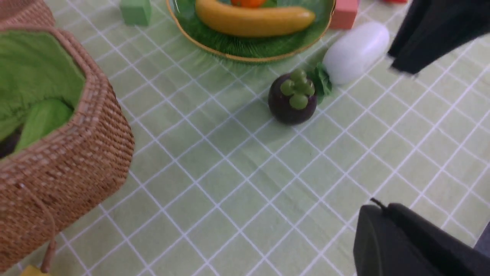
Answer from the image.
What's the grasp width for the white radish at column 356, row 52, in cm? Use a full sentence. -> Measured across, the white radish at column 356, row 52 comes to 5.8 cm.
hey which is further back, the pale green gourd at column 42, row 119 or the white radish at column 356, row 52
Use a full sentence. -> Between the pale green gourd at column 42, row 119 and the white radish at column 356, row 52, the one lying at greater depth is the white radish.
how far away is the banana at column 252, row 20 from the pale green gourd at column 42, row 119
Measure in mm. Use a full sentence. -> Between the pale green gourd at column 42, row 119 and the banana at column 252, row 20, the distance is 292 mm.
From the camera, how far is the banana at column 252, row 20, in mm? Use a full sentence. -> Relative to the camera, the banana at column 252, row 20 sits at a depth of 484 mm.
